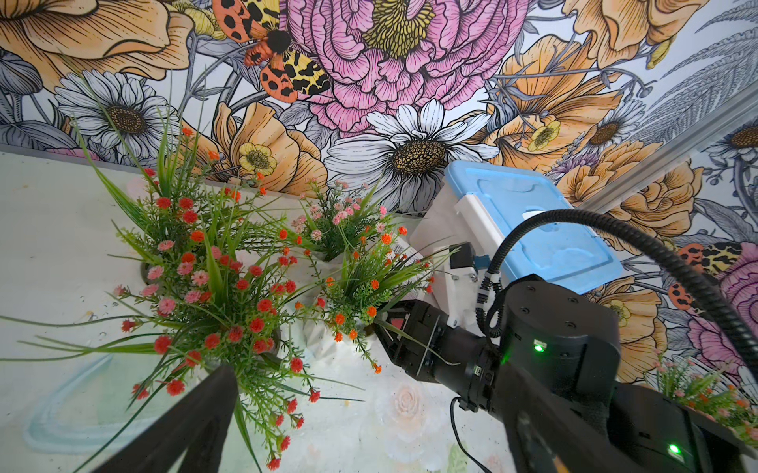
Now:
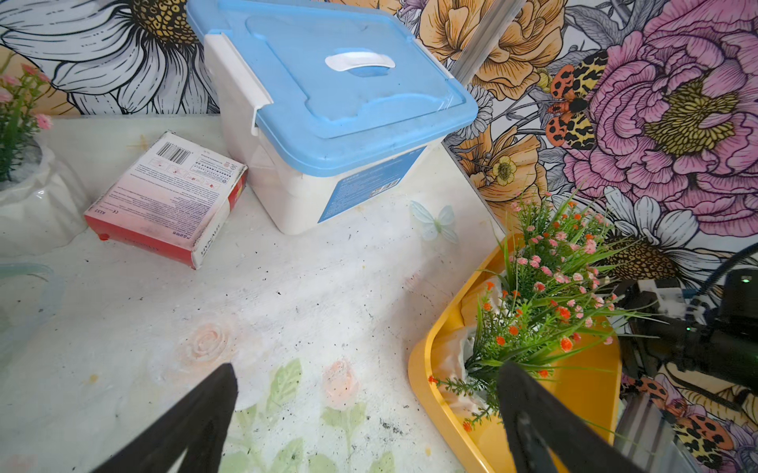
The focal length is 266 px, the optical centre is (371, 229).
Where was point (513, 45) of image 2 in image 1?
[636, 211]
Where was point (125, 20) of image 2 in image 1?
[386, 158]
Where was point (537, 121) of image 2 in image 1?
[658, 280]
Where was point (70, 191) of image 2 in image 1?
hidden
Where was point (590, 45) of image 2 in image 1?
[722, 235]
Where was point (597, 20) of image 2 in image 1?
[729, 217]
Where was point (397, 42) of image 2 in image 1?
[553, 198]
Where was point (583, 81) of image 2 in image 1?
[713, 261]
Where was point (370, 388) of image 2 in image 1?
out of view
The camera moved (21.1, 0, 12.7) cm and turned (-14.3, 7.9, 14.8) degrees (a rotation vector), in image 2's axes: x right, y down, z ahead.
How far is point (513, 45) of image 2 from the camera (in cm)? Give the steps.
Same point in image 1: (636, 211)
Lens distortion: small, but non-square pixels can throw off triangulation
Depth by eye: about 56.6 cm
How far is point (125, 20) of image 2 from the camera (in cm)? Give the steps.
Same point in image 1: (386, 158)
Lens distortion: small, but non-square pixels can throw off triangulation
Depth by eye: about 31.6 cm
